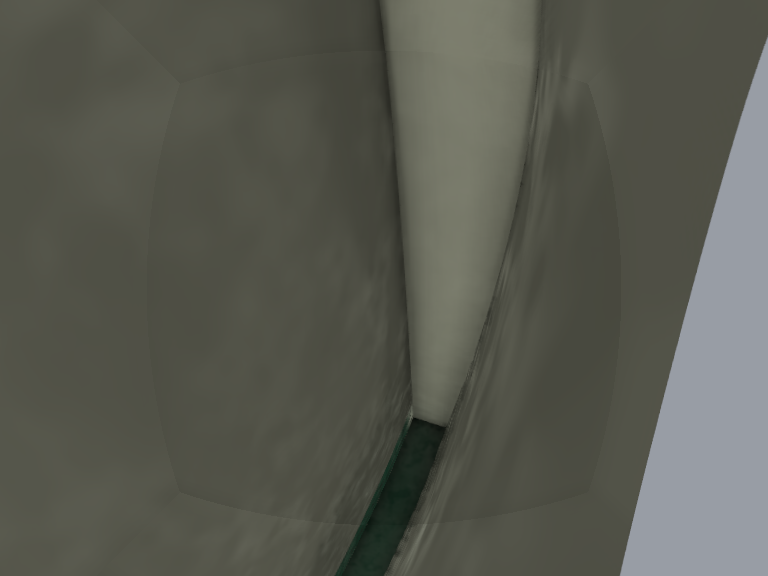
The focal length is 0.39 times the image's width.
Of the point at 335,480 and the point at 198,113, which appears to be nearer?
the point at 198,113

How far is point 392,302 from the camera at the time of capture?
31.9 cm

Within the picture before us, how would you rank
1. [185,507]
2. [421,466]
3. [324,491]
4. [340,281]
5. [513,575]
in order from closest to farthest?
[513,575], [185,507], [340,281], [324,491], [421,466]

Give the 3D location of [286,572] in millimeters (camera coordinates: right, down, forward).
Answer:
(-104, 303, 208)

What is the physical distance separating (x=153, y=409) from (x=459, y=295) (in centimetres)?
30.2

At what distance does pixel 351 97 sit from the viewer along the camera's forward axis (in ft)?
0.477

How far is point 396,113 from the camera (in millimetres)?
197

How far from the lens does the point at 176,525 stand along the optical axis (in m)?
0.084

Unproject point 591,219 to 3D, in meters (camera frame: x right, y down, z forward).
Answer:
(0.027, -0.009, 0.032)

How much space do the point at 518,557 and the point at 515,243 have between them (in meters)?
0.155

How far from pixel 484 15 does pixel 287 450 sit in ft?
0.987

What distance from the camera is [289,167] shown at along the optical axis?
0.120m

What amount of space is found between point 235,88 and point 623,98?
0.107m

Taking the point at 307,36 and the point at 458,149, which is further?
the point at 458,149

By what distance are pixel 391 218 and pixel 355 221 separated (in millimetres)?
68

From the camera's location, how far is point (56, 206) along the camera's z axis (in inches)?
1.53

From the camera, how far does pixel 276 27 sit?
0.265 feet

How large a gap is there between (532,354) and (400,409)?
557 mm

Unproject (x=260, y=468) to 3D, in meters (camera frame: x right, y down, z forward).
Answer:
(-0.073, 0.107, 0.147)

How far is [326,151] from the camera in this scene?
14.1 centimetres

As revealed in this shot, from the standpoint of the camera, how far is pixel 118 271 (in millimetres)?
61

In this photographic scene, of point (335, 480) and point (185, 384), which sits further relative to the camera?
point (335, 480)

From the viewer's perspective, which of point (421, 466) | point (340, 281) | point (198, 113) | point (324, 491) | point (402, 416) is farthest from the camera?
point (421, 466)
